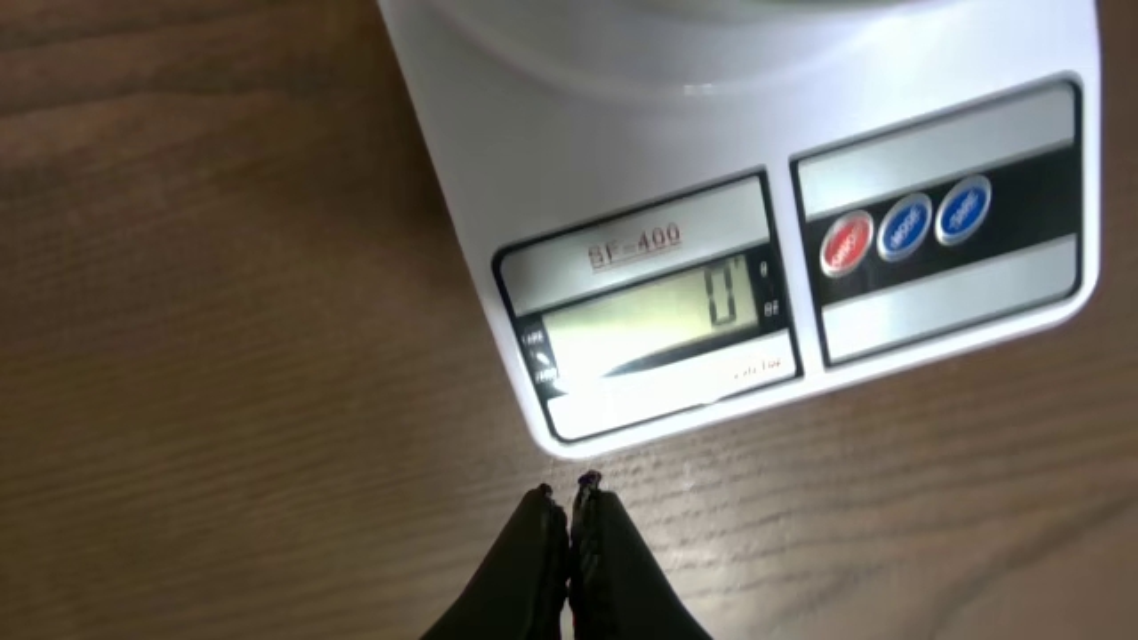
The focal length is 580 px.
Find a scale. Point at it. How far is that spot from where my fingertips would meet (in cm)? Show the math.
Where the fingertips would meet: at (567, 524), depth ≈ 9.5 cm
Scale: at (587, 160), depth ≈ 13.2 cm
Forward = object depth - fingertip depth = 13.2 - 9.5 = 3.7 cm
Right of the fingertips ≈ 0.4 cm
Down from the fingertips ≈ -7.0 cm
Distance = √(forward² + right² + down²) = √(3.7² + 0.4² + (-7.0)²) = 7.9 cm
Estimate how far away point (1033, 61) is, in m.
0.129
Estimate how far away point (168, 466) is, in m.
0.170
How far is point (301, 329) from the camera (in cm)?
16.3
